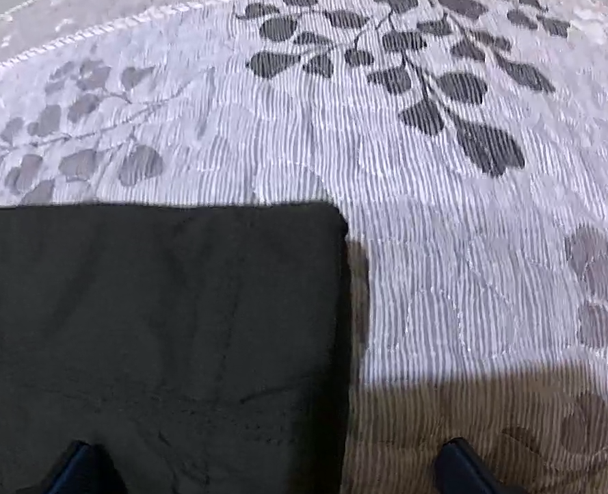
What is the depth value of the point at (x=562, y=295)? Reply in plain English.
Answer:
The point at (x=562, y=295) appears at a camera distance of 0.119 m.
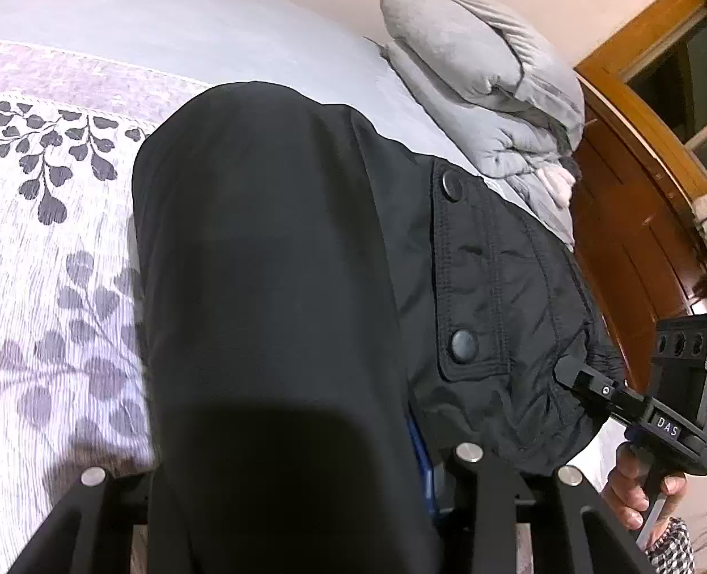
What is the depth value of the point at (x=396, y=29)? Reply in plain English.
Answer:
The point at (x=396, y=29) appears at a camera distance of 0.958 m.
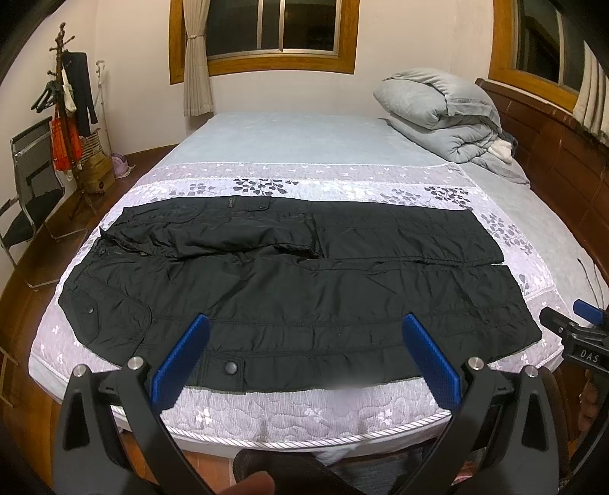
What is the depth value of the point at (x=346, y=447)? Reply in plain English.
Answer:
The point at (x=346, y=447) appears at a camera distance of 0.202 m.
